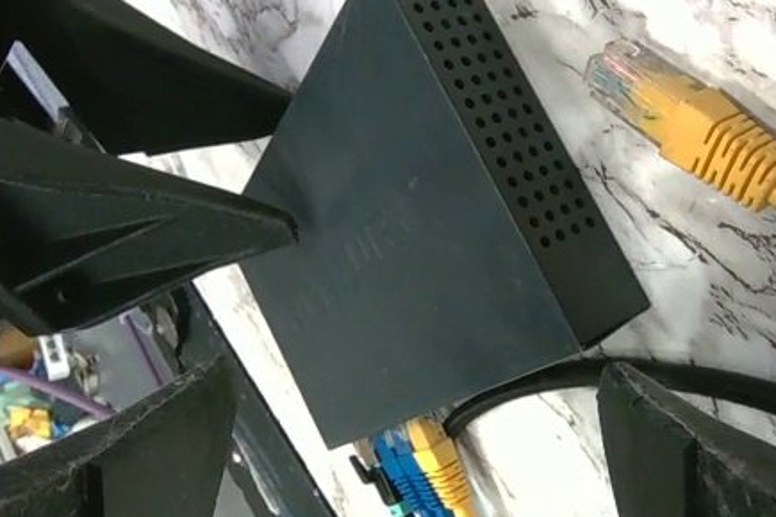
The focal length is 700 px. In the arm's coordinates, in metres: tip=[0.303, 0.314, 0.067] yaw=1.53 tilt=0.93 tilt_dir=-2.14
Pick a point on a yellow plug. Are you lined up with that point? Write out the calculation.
Yellow plug: at (700, 131)
Spot straight below the gripper: (504, 335)
Offset right in the image ≈ 0.035 m
Offset up in the image ≈ 0.051 m
Image right, in the arm's axes = (cos(yaw), sin(yaw)) = (cos(1.53), sin(1.53)) = (0.041, 0.999)
Image up, in the arm's axes = (-sin(yaw), cos(yaw)) = (-0.999, 0.041)
Move = offset right × image right + offset up × image up = 0.035 × (0.041, 0.999) + 0.051 × (-0.999, 0.041) = (-0.050, 0.037) m
Target = tip + move = (0.303, 0.314) + (-0.050, 0.037) = (0.253, 0.351) m
Length of the move = √((-0.050)² + 0.037²) = 0.062 m
Lined up (within 0.02 m)? 0.062 ≥ 0.02, so no
